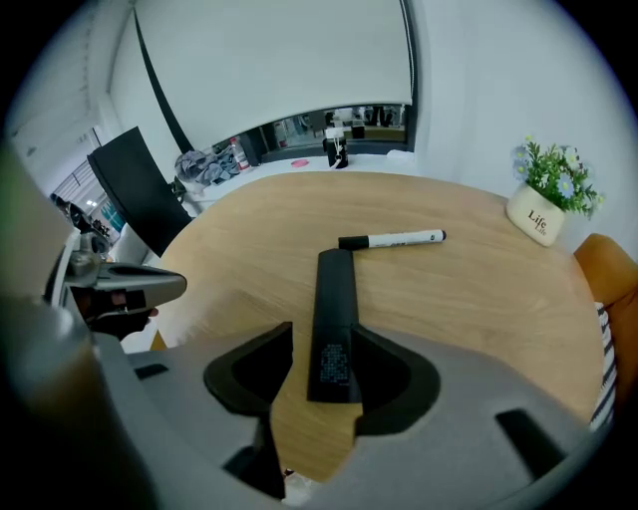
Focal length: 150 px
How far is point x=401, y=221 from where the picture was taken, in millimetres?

209

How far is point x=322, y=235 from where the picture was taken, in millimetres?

217

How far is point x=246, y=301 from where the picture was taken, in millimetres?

165

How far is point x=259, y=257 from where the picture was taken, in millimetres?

211

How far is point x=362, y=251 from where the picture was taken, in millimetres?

185

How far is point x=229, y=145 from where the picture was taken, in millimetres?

847

